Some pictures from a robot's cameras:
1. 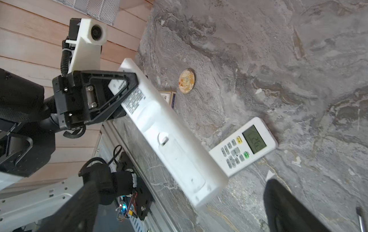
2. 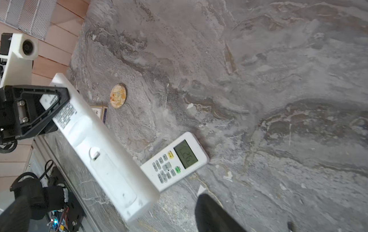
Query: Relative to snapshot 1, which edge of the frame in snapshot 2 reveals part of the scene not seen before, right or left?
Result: Right.
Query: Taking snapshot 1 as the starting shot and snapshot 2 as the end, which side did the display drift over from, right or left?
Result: Right.
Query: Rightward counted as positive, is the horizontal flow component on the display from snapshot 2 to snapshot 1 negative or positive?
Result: Positive.
